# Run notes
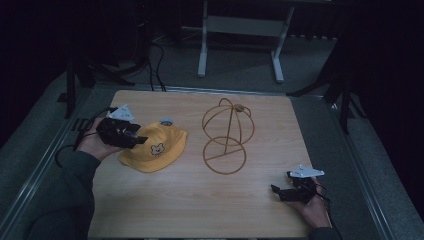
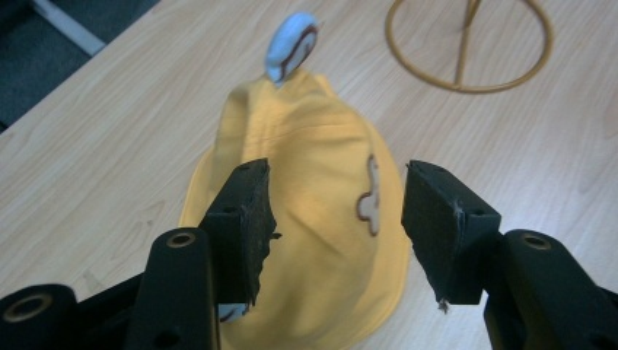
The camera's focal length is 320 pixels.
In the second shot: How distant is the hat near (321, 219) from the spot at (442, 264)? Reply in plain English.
Roughly 3 inches.

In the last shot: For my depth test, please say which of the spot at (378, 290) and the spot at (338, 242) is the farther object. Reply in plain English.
The spot at (378, 290), by depth.

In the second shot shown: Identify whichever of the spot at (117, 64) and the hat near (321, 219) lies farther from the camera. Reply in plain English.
It would be the spot at (117, 64).

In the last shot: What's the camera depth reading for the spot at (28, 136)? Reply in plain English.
The camera is 13 inches from the spot at (28, 136).

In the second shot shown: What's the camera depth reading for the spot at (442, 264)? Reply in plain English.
Close to 3 inches.

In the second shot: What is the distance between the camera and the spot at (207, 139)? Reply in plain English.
Somewhere near 12 inches.

